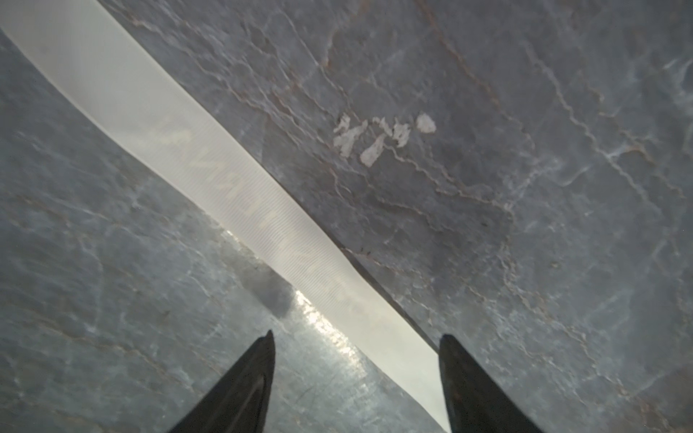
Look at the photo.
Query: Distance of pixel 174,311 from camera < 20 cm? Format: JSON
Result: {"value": true}
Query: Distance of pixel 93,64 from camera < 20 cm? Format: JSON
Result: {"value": true}
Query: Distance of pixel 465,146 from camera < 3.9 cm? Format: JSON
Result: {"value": false}
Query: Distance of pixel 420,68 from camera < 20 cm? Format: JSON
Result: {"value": true}
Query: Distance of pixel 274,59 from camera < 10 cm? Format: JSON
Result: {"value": true}
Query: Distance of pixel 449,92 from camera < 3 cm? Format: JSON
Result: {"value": false}
